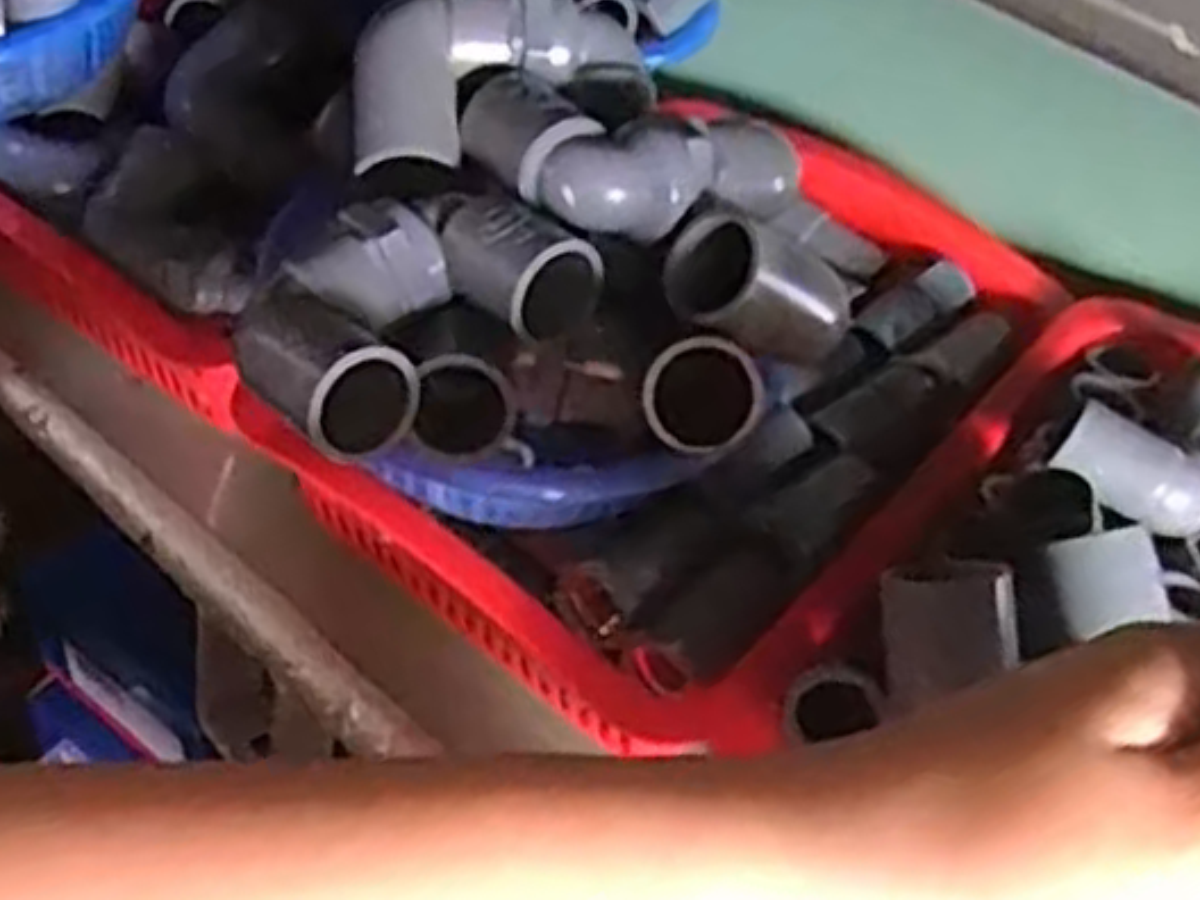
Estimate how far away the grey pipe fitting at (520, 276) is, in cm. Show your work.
Edge pixels: (437, 224), (595, 310)
True span ~ 5.1 cm
Span in pixels = sqrt((595 - 437)**2 + (310 - 224)**2) = 180 px
Focal length ~ 1400 px
Depth = focal length * true span / span in pixels = 1400 * 5.1 / 180 = 39.7 cm
